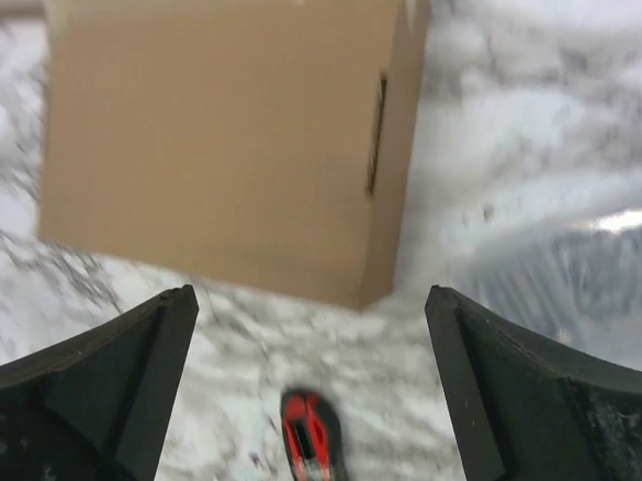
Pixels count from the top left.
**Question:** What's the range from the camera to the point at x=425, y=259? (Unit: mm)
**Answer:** 265

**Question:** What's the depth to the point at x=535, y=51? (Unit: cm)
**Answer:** 23.6

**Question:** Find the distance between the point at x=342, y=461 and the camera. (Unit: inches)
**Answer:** 11.5

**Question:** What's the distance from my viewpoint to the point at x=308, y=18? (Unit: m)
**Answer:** 0.221

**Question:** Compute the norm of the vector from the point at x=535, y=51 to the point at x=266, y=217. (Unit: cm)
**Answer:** 17.6

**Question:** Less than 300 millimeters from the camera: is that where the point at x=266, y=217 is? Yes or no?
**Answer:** yes

